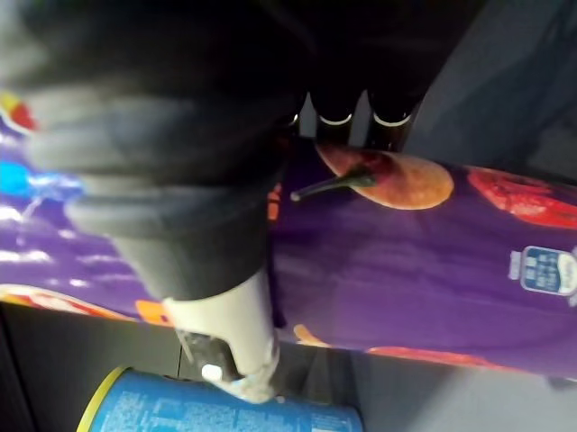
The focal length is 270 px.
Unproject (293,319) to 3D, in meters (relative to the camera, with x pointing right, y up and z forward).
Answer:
(0.004, -0.030, 0.088)

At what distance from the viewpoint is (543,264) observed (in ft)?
0.26

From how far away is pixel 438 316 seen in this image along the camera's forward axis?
79mm

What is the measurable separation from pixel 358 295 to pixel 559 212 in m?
0.07

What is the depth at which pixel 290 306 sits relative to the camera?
3.39 inches

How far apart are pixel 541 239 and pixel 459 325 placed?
0.04 m

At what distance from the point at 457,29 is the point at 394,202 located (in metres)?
0.05

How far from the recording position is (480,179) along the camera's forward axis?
8.9 cm

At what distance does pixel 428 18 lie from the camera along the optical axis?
0.221 feet

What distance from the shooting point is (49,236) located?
79mm

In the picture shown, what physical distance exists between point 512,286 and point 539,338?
0.02 m

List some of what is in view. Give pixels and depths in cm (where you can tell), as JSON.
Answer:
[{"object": "blue can", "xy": [225, 418]}, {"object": "purple chips can", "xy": [433, 270], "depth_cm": 7.8}]

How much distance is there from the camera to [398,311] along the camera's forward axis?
0.08m

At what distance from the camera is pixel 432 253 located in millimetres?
78

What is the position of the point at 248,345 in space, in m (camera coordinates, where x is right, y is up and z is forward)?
(-0.009, -0.034, 0.077)

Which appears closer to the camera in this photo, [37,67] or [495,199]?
[37,67]

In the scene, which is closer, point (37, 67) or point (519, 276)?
point (37, 67)
